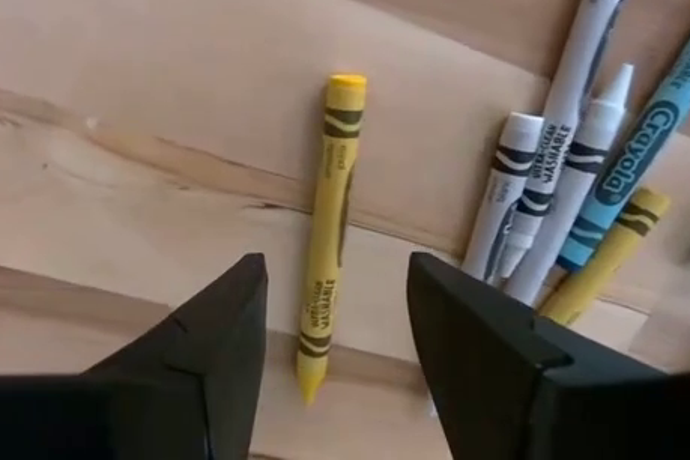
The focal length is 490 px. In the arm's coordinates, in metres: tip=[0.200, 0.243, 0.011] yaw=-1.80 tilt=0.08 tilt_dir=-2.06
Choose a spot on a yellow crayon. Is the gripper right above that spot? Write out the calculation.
Yellow crayon: pixel (328, 241)
Spot straight below the gripper: (335, 240)
Gap right in the image ≈ -0.002 m
Gap up in the image ≈ 0.001 m
Image right, in the arm's axes = (cos(yaw), sin(yaw)) = (cos(-1.80), sin(-1.80)) = (-0.227, -0.974)
Image up, in the arm's axes = (-sin(yaw), cos(yaw)) = (0.974, -0.227)
Move = gap right * image right + gap up * image up = -0.002 * (-0.227, -0.974) + 0.001 * (0.974, -0.227) = (0.001, 0.002) m
Goal = tip + move = (0.200, 0.243) + (0.001, 0.002) = (0.201, 0.245) m
Distance to move = sqrt(0.001^2 + 0.002^2) = 0.002 m
Lined up (within 0.02 m)? 0.002 < 0.02, so yes
